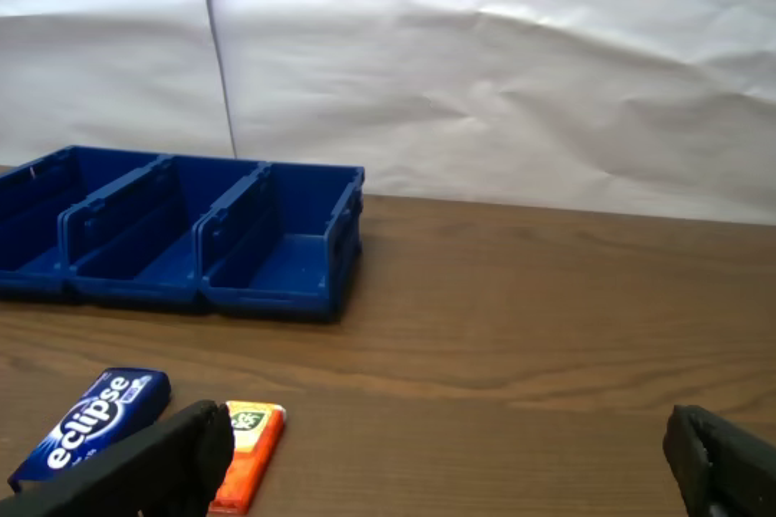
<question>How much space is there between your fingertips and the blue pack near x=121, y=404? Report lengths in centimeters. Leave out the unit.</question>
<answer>25.9</answer>
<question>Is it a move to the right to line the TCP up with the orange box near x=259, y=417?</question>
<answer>no</answer>
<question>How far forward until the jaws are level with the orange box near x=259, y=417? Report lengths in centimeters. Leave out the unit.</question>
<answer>12.6</answer>
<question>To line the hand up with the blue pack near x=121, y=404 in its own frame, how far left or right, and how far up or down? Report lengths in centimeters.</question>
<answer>19.3 left, 12.4 down</answer>
